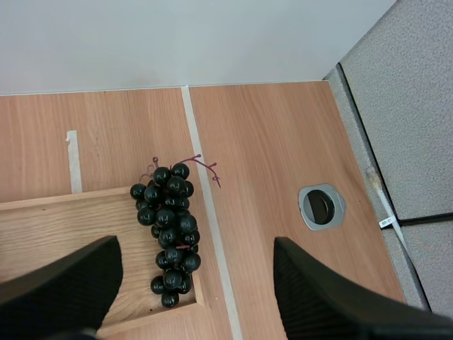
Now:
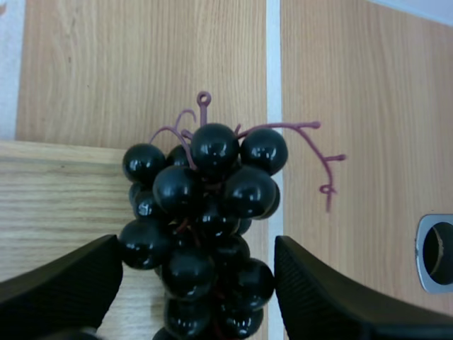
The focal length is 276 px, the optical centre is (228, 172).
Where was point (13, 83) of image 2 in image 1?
[77, 170]
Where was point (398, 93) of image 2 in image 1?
[269, 126]
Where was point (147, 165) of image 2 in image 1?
[140, 191]
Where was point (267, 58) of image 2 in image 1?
[189, 129]
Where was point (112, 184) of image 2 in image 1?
[126, 203]
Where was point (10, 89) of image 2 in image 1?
[77, 173]
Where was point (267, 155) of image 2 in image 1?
[180, 172]
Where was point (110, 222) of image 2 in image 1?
[128, 219]
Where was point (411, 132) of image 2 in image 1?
[282, 145]
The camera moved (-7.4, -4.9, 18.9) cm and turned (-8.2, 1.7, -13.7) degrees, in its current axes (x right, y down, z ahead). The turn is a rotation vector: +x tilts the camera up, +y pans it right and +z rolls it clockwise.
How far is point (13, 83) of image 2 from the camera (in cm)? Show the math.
Same point in image 1: (77, 170)
Lens distortion: small
Without the rotation = (77, 170) rotated by (8.2, -1.7, 13.7) degrees = (73, 92)
Parallax in x = 73 - 13 = 60 px
Pixels from centre = 73 - 228 = -155 px
Depth = (focal length × move right - pixels from centre × move ahead) / parallax = (276 × (-7.4) - (-155) × 18.9) / 60 = (-2042.4 - (-2929.5)) / 60 = 887.1 / 60 = 14.8 cm
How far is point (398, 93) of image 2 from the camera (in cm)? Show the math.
Same point in image 1: (269, 126)
Lens distortion: small
Without the rotation = (269, 126) rotated by (8.2, -1.7, 13.7) degrees = (277, 95)
Parallax in x = 277 - 398 = -121 px
Pixels from centre = 277 - 228 = 49 px
Depth = (focal length × move right - pixels from centre × move ahead) / parallax = (276 × (-7.4) - 49 × 18.9) / (-121) = (-2042.4 - 926.1) / (-121) = -2968.5 / (-121) = 24.5 cm
